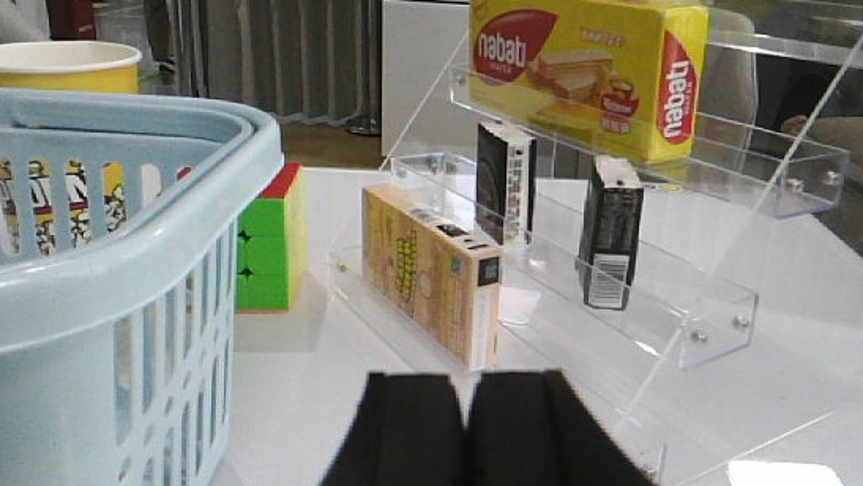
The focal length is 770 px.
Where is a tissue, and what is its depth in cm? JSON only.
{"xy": [505, 180], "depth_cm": 50.0}
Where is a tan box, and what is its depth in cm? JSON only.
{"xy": [426, 269], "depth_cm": 52.2}
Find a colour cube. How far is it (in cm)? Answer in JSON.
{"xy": [268, 240], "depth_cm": 55.6}
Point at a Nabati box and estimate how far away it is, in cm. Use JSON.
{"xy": [590, 65], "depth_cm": 48.4}
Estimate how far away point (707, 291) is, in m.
0.38
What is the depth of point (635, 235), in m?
0.42
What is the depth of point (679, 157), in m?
0.47
